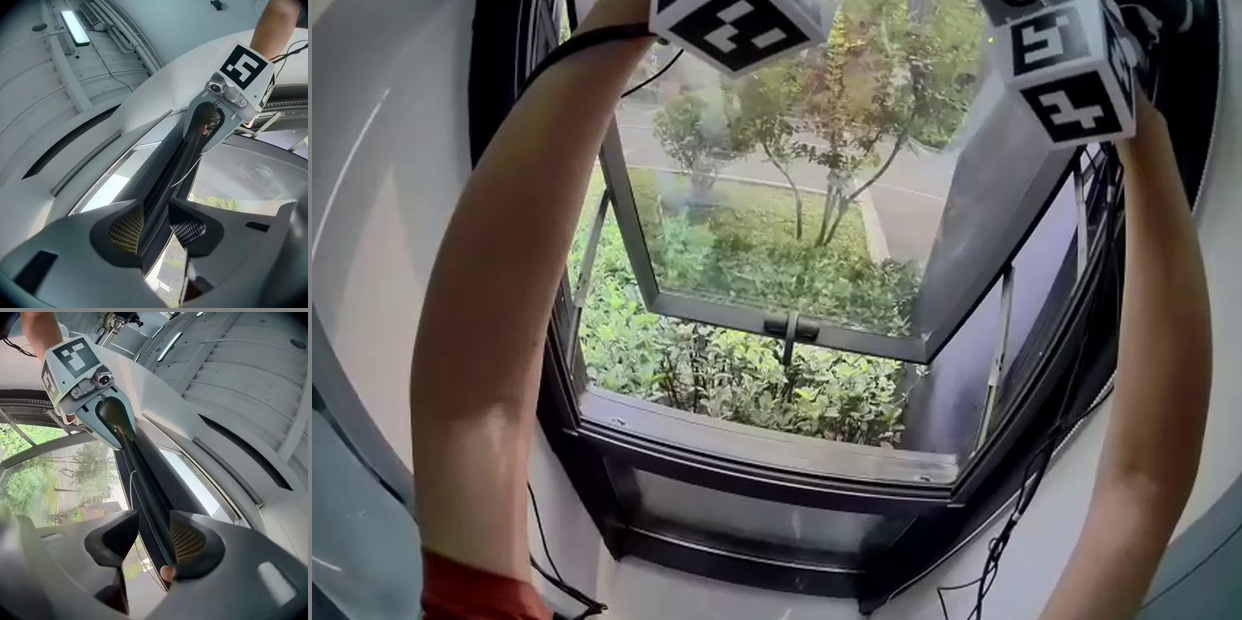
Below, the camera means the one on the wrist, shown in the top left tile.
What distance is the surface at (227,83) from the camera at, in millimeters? 95
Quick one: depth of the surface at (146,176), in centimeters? 16.0
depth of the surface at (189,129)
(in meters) 0.177
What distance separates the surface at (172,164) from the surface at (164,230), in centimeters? 12.2
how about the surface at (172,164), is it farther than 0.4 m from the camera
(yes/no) No
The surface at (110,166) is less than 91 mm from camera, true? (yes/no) No
